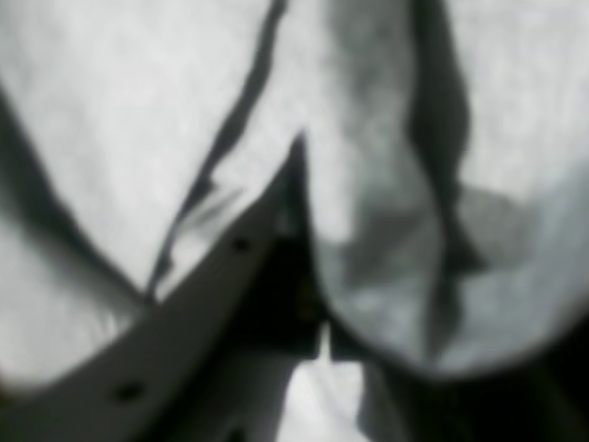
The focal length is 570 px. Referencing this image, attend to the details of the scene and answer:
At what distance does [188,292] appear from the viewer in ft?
0.253

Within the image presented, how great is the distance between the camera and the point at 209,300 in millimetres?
75

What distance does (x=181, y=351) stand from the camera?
0.066 metres

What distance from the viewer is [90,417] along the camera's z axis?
5.7 cm

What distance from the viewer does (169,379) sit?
0.202ft

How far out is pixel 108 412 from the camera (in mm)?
58

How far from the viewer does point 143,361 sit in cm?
6.5

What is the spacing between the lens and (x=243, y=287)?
2.99 inches
